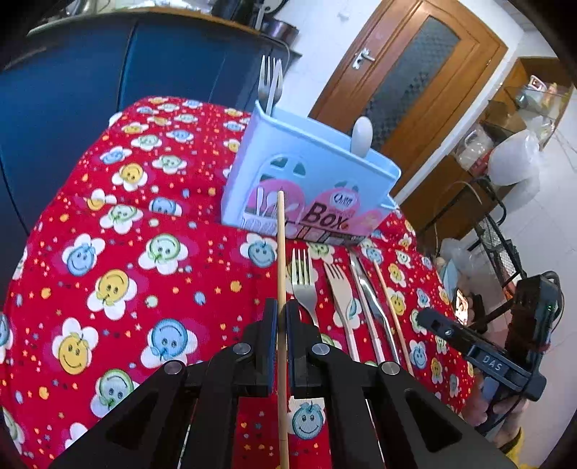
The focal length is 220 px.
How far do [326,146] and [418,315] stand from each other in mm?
182

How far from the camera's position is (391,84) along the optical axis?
1027 mm

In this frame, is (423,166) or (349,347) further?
(423,166)

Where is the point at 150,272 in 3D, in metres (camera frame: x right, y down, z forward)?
(-0.100, 0.019, 0.146)

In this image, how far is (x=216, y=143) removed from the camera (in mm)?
289

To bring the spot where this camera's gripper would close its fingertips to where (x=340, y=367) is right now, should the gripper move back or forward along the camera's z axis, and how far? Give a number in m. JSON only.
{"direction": "back", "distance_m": 0.062}

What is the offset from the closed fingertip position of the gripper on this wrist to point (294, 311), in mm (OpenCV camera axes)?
(6, -3, -21)

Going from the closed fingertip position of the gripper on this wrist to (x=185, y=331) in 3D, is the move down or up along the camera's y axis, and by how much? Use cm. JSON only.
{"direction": "down", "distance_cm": 2.3}

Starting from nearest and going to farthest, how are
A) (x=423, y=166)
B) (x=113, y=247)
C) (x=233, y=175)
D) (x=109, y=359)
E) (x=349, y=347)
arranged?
(x=109, y=359), (x=113, y=247), (x=349, y=347), (x=233, y=175), (x=423, y=166)

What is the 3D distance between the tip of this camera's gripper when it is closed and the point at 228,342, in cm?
5.3

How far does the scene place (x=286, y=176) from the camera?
0.178 metres

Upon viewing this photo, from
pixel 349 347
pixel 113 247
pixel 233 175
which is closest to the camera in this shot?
pixel 113 247

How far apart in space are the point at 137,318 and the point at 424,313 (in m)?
0.251

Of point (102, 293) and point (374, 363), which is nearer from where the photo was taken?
point (102, 293)

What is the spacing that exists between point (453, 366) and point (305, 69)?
168.3 centimetres

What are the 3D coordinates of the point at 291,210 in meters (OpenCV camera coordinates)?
(0.007, -0.034, 0.206)

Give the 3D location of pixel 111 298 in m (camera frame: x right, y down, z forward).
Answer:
(-0.122, 0.036, 0.121)

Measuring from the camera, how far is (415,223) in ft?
3.999

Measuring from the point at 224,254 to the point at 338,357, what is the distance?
0.452ft

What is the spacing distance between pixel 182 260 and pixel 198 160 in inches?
5.79

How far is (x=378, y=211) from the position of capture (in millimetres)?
237

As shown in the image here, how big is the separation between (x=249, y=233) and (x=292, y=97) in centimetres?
154.0

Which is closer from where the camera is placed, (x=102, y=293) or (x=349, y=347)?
(x=102, y=293)

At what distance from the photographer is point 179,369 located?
6.4 centimetres

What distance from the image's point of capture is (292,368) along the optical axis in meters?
0.074

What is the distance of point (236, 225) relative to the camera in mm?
217

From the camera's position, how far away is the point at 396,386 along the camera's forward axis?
0.056m
